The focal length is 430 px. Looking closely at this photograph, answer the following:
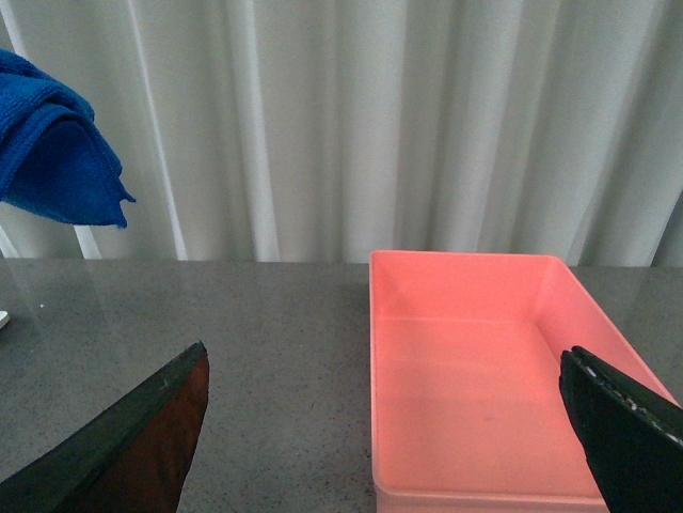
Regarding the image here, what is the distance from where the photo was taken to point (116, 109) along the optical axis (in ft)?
2.138

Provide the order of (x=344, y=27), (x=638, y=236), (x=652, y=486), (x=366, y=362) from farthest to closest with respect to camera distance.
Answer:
(x=638, y=236), (x=344, y=27), (x=366, y=362), (x=652, y=486)

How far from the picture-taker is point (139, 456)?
72mm

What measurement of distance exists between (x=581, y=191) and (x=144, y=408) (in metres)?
0.721

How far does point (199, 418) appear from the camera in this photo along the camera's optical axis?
0.094 meters

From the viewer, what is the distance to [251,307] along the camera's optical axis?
2.068 feet

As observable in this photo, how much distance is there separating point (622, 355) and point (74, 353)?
622 millimetres

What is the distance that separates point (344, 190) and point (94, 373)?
0.440 meters

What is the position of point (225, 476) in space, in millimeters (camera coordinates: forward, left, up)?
(392, 108, -199)

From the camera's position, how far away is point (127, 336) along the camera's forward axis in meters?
0.569

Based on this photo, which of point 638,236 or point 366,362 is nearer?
point 366,362

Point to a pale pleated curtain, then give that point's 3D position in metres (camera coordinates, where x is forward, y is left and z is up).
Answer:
(319, 128), at (0.660, 0.035, 0.207)

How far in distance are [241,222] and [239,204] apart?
35 mm

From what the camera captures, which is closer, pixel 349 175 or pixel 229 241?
pixel 349 175

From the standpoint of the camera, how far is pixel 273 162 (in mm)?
651

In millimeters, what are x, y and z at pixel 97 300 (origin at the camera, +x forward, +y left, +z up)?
(641, 371, -59)

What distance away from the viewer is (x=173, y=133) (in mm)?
635

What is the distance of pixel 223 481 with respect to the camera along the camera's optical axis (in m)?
0.388
